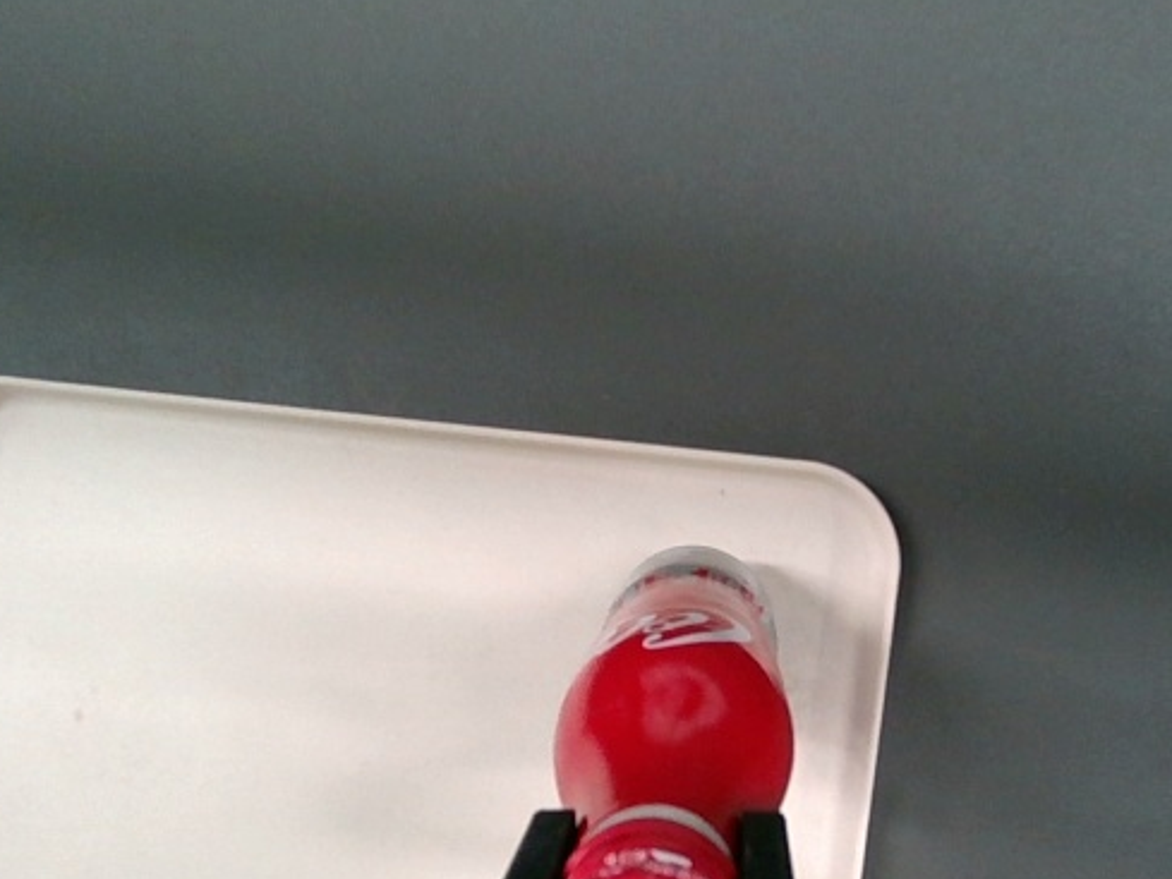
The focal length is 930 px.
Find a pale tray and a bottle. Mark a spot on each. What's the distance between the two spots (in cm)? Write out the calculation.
Pale tray: pixel (264, 693), depth ≈ 34.7 cm
Bottle: pixel (674, 717), depth ≈ 15.2 cm
Difference in the image plane ≈ 16.3 cm
Depth difference = 34.7 − 15.2 = 19.5 cm
Total distance = √(difference in the image plane² + depth difference²) = √(16.3² + 19.5²) = 25.4 cm
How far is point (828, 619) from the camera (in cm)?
32.4
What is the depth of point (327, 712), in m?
0.345
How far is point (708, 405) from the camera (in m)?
0.329
